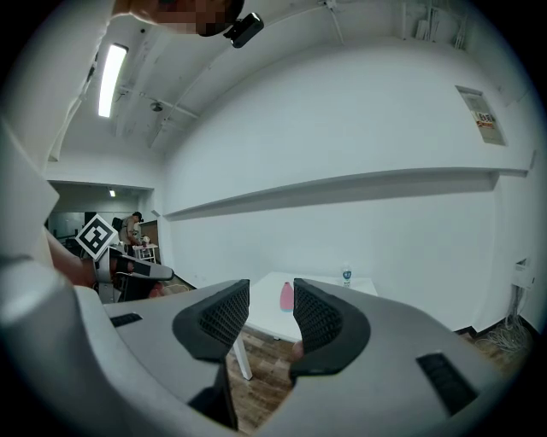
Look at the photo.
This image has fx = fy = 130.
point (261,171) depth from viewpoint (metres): 1.05
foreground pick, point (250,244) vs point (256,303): point (256,303)
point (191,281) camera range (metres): 2.19
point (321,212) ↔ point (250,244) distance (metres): 0.78
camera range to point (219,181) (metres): 1.35
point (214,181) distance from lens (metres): 1.39
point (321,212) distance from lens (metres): 0.96
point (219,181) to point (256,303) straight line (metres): 1.23
